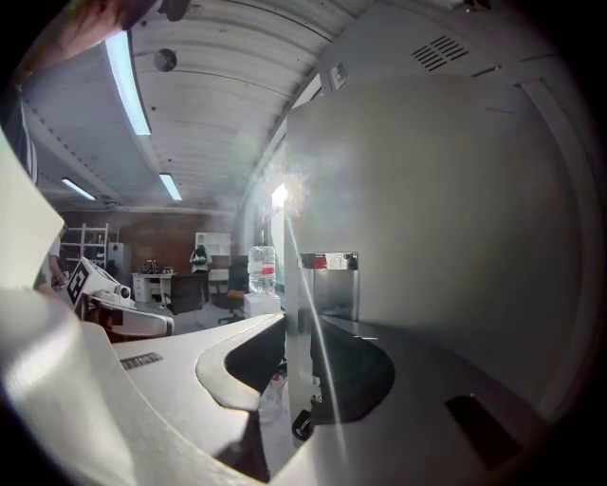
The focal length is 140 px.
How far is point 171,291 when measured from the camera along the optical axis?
150.5 centimetres

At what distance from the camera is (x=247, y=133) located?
162.2 centimetres

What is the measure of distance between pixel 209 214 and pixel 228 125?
2778 millimetres

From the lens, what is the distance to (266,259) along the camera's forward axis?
50.21 inches

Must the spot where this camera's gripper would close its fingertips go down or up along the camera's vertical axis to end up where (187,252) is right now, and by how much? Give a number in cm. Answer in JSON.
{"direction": "down", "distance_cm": 20.6}

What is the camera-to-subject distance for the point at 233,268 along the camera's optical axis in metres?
2.455

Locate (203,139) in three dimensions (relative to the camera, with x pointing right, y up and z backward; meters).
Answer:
(-1.409, 1.493, -1.546)

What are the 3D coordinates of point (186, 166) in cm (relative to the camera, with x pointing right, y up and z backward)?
(-211.1, 140.2, -201.9)

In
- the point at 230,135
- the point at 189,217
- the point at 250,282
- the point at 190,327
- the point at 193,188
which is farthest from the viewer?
the point at 189,217

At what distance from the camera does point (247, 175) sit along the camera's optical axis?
2663 millimetres

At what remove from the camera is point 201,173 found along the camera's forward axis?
232.1 cm

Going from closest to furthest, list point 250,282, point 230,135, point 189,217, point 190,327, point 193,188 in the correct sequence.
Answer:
point 250,282 < point 230,135 < point 190,327 < point 193,188 < point 189,217

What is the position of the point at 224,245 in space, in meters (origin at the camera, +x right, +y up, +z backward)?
(-2.170, -0.061, -3.736)

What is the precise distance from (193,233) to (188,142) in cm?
251.5

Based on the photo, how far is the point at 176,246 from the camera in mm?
3069

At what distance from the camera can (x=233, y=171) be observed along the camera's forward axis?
2466 mm

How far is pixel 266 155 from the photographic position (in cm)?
187.7

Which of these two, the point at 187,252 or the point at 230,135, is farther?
the point at 187,252

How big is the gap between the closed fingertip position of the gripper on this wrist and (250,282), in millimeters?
1252

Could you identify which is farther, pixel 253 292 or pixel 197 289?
pixel 197 289

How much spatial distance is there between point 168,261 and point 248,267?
3366 millimetres

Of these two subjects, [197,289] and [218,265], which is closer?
[197,289]

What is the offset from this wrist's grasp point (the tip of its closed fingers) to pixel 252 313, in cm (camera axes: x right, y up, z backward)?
(-40.6, -54.2, -99.9)

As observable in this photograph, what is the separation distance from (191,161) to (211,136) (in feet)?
2.600

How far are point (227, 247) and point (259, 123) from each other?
126.59 inches

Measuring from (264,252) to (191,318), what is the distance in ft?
7.787
